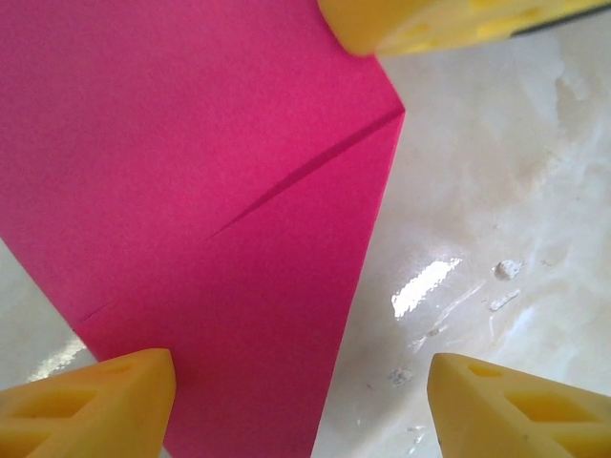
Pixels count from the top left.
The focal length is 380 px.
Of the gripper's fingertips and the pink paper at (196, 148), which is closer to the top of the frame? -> The pink paper at (196, 148)
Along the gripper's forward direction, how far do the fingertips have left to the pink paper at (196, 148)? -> About 2.8 cm
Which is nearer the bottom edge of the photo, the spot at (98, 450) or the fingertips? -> The spot at (98, 450)
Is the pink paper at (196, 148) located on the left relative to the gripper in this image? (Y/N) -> Y
